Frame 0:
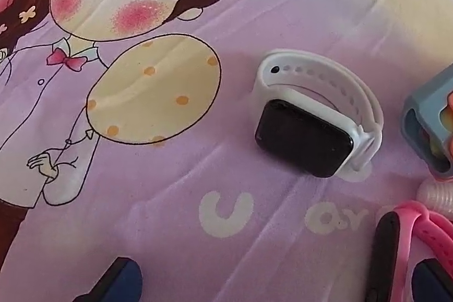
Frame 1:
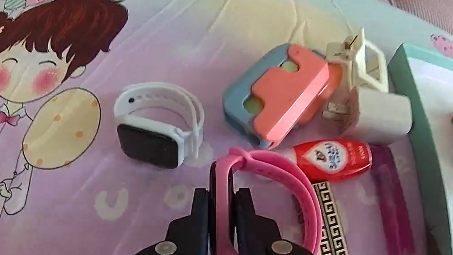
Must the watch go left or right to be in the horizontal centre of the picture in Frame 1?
right
